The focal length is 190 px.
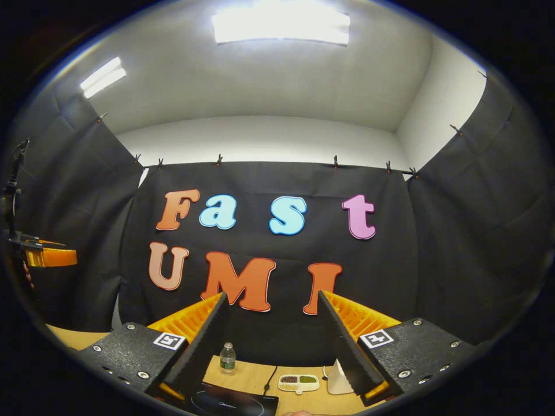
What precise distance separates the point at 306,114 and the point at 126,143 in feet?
9.230

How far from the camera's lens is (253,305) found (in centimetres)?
73.1

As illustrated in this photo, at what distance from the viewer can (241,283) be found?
0.777 meters

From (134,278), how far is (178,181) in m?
0.765

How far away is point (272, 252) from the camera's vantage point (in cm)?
83.3

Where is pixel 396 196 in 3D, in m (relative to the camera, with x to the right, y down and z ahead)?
(0.711, -0.081, 0.939)

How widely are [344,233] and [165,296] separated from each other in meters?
1.030

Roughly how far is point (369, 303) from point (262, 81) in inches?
95.40

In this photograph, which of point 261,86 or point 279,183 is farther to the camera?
point 261,86

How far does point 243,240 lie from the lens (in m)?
0.870

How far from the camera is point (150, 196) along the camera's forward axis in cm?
101.3

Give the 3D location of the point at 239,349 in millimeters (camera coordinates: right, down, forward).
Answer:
(-183, 804, 648)

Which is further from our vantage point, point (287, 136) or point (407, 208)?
point (287, 136)

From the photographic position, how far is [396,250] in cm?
79.7

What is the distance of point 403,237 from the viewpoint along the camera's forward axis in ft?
2.704

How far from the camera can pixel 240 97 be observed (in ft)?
6.139

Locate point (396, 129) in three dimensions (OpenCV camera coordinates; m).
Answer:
(1.757, -1.328, 2.064)

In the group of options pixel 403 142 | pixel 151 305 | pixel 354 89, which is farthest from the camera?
pixel 403 142

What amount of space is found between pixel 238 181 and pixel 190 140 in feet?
4.932

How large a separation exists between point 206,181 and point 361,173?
3.086 feet

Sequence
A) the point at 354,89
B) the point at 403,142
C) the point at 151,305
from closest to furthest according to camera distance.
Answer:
the point at 151,305 → the point at 354,89 → the point at 403,142

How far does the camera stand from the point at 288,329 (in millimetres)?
688

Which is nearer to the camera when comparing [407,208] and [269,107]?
[407,208]
